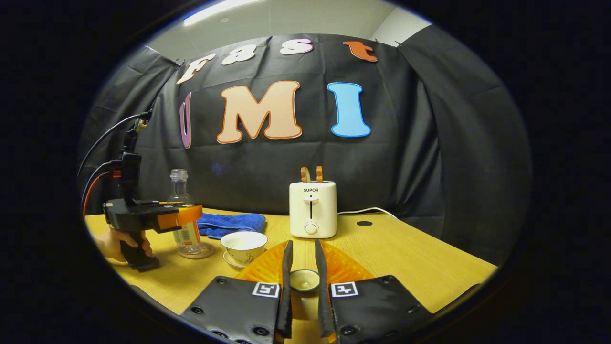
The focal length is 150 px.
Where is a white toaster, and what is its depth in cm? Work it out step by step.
Pixel: (312, 196)
Endpoints: (289, 209), (336, 209)
Size in the image = 336 - 289 = 47 px
Physical size ≈ 12.8 cm
Depth = focal length · physical size / size in the image = 150 · 12.8 / 47 = 40.9 cm
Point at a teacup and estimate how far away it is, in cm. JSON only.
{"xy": [242, 244], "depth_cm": 25.2}
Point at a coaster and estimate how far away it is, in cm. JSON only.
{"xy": [208, 249], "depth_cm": 27.4}
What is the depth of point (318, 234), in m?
0.385
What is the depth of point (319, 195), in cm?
38.2
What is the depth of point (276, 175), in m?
0.646
